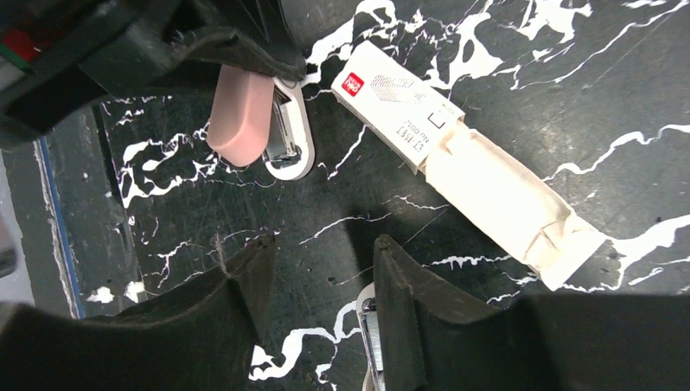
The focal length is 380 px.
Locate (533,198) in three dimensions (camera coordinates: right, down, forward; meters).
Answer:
(0.073, 0.001, 0.146)

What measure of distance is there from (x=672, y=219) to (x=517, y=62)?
84 millimetres

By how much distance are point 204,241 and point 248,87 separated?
116 millimetres

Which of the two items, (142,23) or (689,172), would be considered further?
(689,172)

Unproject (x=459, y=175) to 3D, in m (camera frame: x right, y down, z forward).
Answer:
(0.047, -0.008, 0.154)

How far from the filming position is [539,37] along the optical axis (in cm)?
15.5

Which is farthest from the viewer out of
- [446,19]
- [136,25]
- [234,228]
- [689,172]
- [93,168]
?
[93,168]

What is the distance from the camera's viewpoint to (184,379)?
0.211 ft

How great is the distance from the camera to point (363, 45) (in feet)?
0.533

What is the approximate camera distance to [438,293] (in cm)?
8.6

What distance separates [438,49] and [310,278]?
13.1cm

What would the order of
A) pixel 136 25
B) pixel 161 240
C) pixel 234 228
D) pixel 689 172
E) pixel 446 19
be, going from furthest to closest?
pixel 161 240 → pixel 234 228 → pixel 446 19 → pixel 689 172 → pixel 136 25

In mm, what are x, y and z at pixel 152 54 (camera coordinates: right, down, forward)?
(-48, -35, 92)

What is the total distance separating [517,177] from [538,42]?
58mm

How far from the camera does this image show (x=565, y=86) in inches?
5.98

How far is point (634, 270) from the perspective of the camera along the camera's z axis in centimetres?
14.5

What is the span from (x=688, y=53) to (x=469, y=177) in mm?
88

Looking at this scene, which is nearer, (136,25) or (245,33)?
(136,25)

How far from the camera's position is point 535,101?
0.513 ft

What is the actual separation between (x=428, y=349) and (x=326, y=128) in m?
0.148

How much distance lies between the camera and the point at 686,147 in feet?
0.451

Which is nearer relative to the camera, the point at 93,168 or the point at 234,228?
the point at 234,228

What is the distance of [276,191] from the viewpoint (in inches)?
8.22
